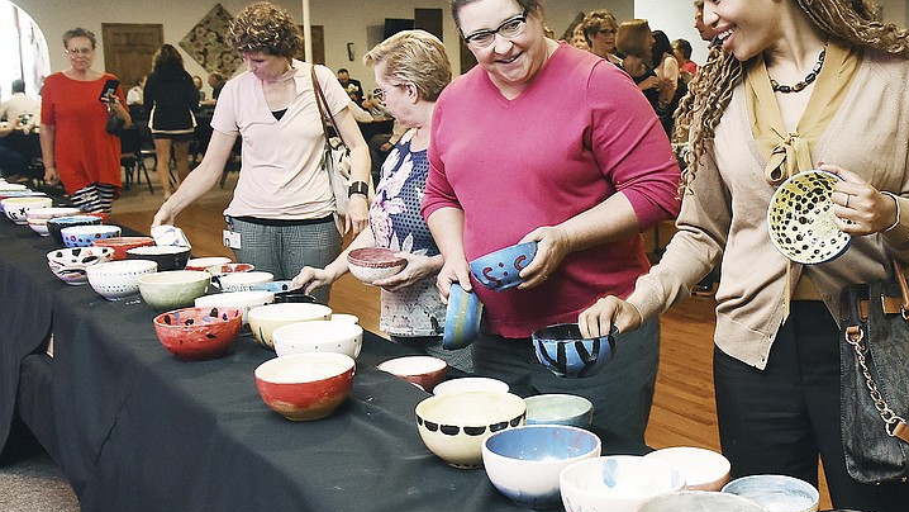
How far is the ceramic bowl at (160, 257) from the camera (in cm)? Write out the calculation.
Opposite edges: (126, 255), (191, 257)
Actual span ≈ 16.1 cm
Span in pixels = √((191 - 126)² + (257 - 255)²) = 65 px
Focal length ≈ 990 px
Depth = focal length · actual span / span in pixels = 990 · 16.1 / 65 = 245.2 cm
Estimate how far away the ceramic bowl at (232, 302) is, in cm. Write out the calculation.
Opposite edges: (194, 304), (273, 301)
Actual span ≈ 15.6 cm
Span in pixels = √((273 - 194)² + (304 - 301)²) = 79 px
Depth = focal length · actual span / span in pixels = 990 · 15.6 / 79 = 195.5 cm
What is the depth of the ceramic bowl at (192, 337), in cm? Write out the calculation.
Opposite edges: (154, 330), (242, 324)
Actual span ≈ 15.8 cm
Span in pixels = √((242 - 154)² + (330 - 324)²) = 88 px
Depth = focal length · actual span / span in pixels = 990 · 15.8 / 88 = 177.8 cm
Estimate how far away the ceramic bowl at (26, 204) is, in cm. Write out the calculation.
Opposite edges: (0, 207), (52, 205)
Actual span ≈ 18.4 cm
Span in pixels = √((52 - 0)² + (207 - 205)²) = 52 px
Depth = focal length · actual span / span in pixels = 990 · 18.4 / 52 = 350.3 cm
